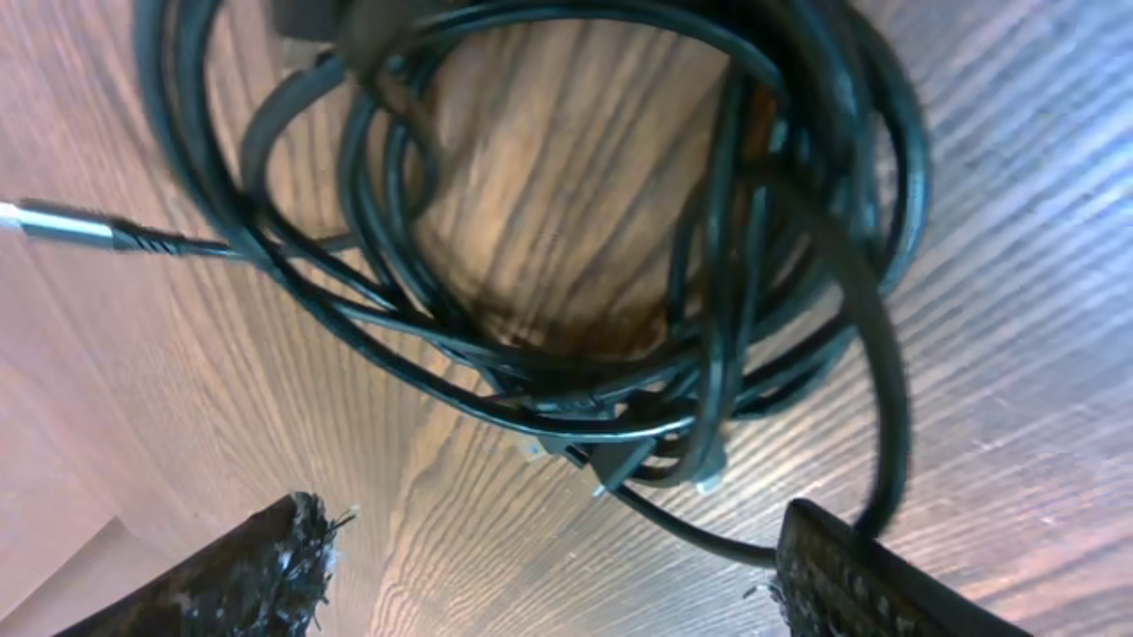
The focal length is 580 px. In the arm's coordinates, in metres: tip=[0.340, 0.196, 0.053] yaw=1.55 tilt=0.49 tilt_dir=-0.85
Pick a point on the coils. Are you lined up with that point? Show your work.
Coils: pixel (585, 266)
Going straight down, the gripper lands at: (659, 293)
Error right in the image ≈ -0.019 m
Error up in the image ≈ 0.002 m
Image right, in the arm's axes = (cos(yaw), sin(yaw)) = (cos(1.55), sin(1.55)) = (0.021, 1.000)
Image up, in the arm's axes = (-sin(yaw), cos(yaw)) = (-1.000, 0.021)
Move = error right × image right + error up × image up = -0.019 × (0.021, 1.000) + 0.002 × (-1.000, 0.021) = (-0.002, -0.019) m
Goal = tip + move = (0.340, 0.196) + (-0.002, -0.019) = (0.338, 0.177) m
Distance to move = √((-0.002)² + (-0.019)²) = 0.019 m
Lined up (within 0.02 m)? 0.019 < 0.02, so yes
